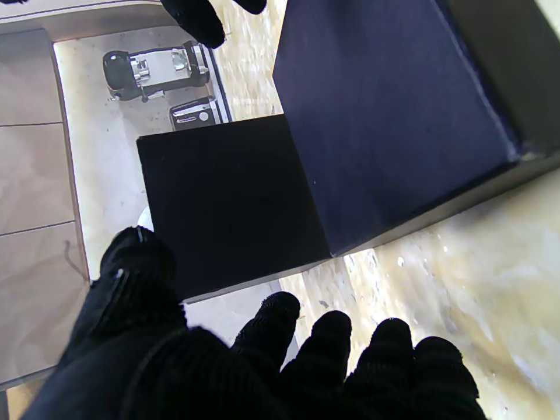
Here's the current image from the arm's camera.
### depth of pixel [535, 317]
Answer in mm.
117 mm

### depth of pixel [81, 126]
Answer in mm.
638 mm

### depth of pixel [355, 116]
Answer in mm.
144 mm

### depth of pixel [72, 251]
Answer in mm.
541 mm

